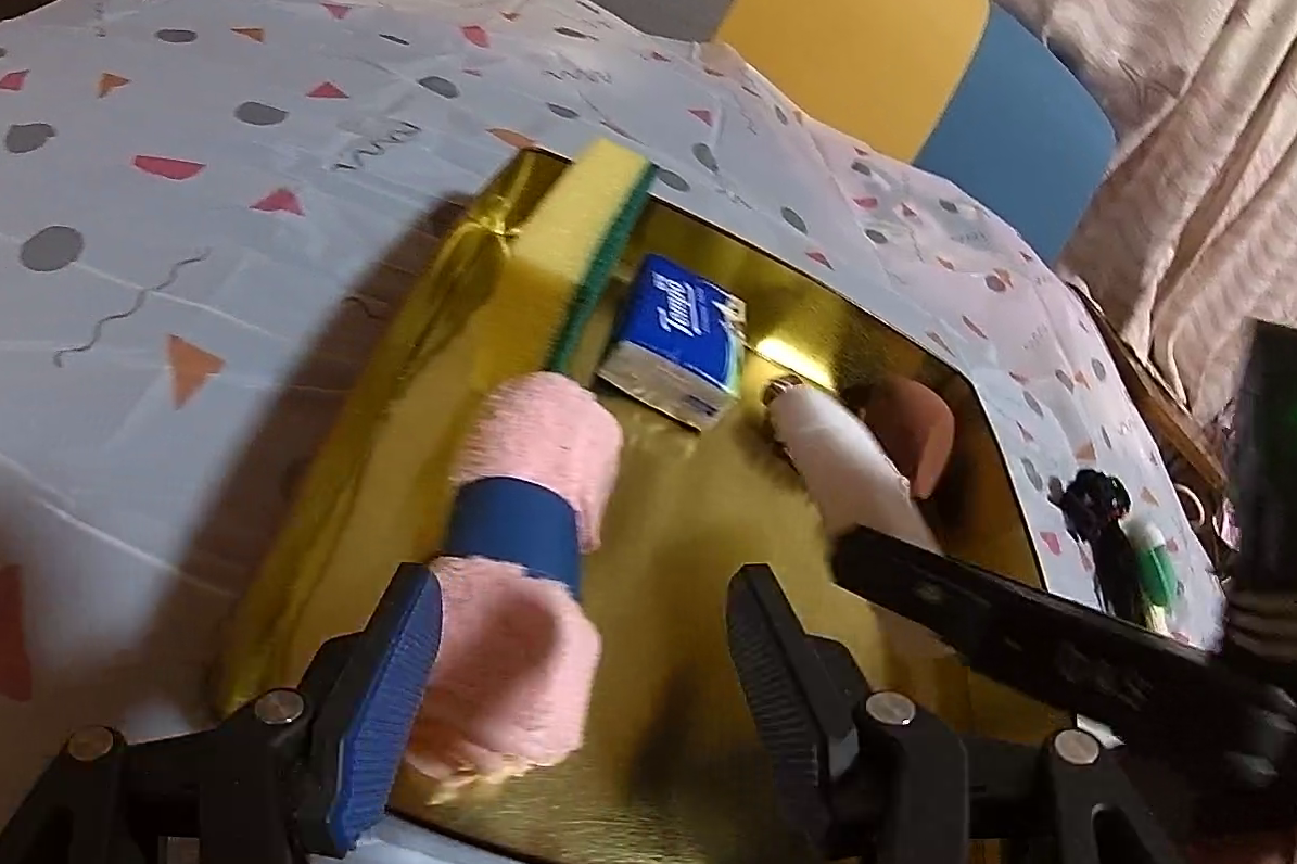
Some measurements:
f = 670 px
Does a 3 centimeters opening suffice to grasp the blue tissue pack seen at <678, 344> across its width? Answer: No.
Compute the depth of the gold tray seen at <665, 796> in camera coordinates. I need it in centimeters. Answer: 17.0
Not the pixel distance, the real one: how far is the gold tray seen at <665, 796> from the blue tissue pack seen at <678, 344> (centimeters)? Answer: 16.3
